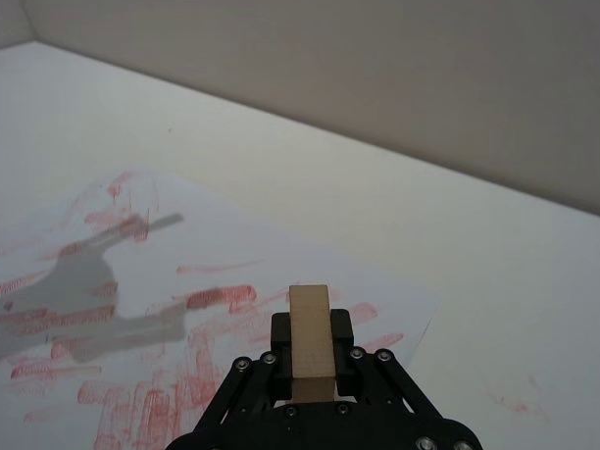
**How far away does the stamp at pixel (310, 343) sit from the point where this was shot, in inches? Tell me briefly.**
Looks like 6.1 in.

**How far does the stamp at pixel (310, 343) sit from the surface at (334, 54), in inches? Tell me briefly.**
I'd say 11.0 in.

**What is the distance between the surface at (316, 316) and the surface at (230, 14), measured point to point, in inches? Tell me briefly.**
approx 13.5 in

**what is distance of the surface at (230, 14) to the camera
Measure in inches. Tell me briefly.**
The depth is 15.2 in.

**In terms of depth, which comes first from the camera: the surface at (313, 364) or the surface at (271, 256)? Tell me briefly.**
That's the surface at (313, 364).

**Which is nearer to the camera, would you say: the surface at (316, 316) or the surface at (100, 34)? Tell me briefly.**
Looks like the surface at (316, 316).

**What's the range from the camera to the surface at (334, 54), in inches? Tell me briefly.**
13.6 in.

